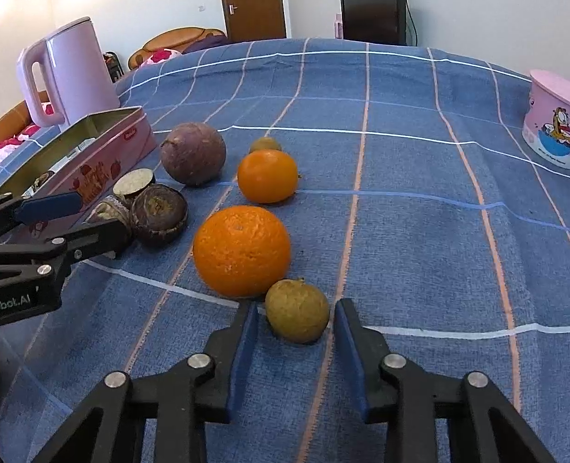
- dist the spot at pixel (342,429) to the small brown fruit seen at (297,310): 5cm
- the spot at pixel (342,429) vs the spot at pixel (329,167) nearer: the spot at pixel (342,429)
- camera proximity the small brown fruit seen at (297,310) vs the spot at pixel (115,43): the small brown fruit seen at (297,310)
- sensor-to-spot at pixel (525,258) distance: 12cm
